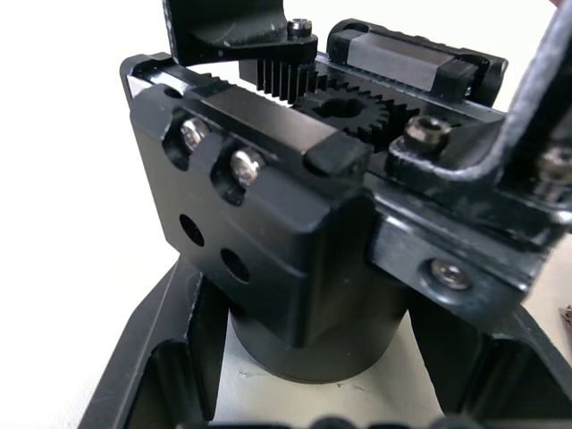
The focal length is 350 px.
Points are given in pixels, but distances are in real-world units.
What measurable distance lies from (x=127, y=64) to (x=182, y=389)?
0.195ft

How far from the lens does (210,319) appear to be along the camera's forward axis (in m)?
0.068

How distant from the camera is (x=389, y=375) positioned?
0.288 ft

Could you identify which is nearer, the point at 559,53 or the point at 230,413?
the point at 559,53

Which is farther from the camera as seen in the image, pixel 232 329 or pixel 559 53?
pixel 232 329

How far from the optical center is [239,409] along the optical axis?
0.269 feet

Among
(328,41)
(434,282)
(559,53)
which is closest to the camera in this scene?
(559,53)

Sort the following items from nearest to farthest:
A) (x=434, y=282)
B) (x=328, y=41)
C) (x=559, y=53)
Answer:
(x=559, y=53), (x=434, y=282), (x=328, y=41)

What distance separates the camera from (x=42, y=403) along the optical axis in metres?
0.078

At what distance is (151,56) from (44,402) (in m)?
0.078

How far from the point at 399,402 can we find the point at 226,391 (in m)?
0.042

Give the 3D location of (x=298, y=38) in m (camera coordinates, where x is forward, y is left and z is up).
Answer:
(0.070, -0.003, 0.035)

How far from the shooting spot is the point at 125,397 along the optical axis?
0.052 m

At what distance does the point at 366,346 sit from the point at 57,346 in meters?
0.075

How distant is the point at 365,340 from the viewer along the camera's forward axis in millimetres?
75

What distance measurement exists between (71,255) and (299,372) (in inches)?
2.92

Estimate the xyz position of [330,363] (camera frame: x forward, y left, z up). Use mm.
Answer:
(75, -10, -32)

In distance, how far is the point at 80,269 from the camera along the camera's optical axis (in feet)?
0.326

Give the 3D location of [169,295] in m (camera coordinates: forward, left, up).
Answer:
(0.064, 0.021, -0.015)

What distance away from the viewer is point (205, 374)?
0.065m

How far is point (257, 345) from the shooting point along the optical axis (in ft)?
0.251

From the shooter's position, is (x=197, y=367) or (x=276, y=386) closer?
(x=197, y=367)

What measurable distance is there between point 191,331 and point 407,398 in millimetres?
58
